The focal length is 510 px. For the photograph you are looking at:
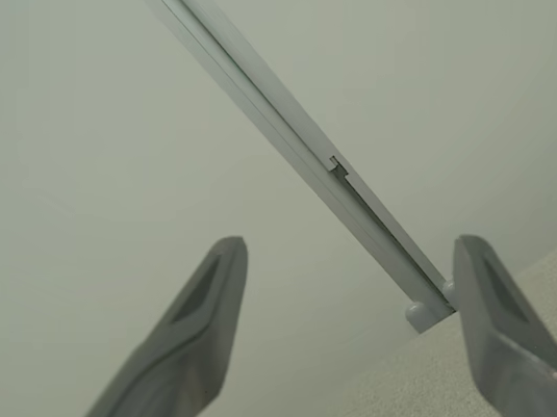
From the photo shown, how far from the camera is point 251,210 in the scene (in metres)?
0.769

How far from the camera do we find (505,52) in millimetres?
614

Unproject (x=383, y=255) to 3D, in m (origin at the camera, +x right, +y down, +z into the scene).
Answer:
(0.158, 0.070, 0.756)

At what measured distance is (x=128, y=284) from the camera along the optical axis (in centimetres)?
85.4

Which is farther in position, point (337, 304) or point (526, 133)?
point (337, 304)

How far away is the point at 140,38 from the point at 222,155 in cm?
18.7

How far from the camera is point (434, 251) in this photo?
73.4 cm

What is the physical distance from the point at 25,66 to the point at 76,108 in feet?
0.287

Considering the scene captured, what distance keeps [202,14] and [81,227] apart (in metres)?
0.378

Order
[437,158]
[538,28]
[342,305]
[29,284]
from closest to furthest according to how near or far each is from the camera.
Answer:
[538,28]
[437,158]
[342,305]
[29,284]

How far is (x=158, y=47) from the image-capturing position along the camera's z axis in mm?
710

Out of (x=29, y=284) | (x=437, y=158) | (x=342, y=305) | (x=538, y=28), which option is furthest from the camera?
(x=29, y=284)

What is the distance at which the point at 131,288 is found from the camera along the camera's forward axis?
0.856 meters

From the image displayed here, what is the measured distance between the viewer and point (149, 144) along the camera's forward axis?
0.763 meters

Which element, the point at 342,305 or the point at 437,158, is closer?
the point at 437,158

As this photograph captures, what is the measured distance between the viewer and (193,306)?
9.0cm

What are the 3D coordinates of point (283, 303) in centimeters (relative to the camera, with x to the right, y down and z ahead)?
(1.0, 14.9, 81.5)

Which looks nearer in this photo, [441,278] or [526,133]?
[526,133]

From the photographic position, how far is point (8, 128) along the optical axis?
796 millimetres

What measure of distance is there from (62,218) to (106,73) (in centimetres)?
24.3

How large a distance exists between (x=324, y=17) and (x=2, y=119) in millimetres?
491

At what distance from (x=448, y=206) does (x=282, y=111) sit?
10.52 inches

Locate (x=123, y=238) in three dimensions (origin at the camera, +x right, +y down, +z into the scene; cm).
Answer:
(-23.5, 4.6, 82.6)
